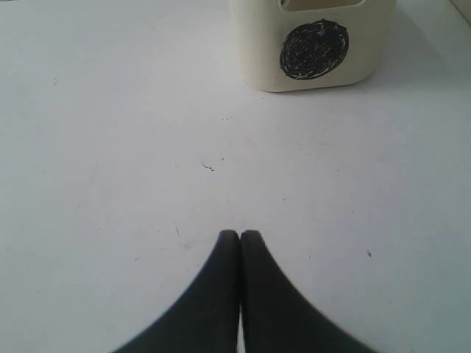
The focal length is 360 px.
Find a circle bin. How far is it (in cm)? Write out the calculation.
Position in the image: (257, 51)
Edge pixels: (237, 46), (383, 46)
Span in pixels = 383 - 237 = 146 px
True span ~ 14.8 cm
Depth = focal length * true span / span in pixels = 360 * 14.8 / 146 = 36.5 cm
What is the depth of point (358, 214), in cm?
27.4
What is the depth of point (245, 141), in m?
0.345
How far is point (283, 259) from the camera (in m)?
0.250
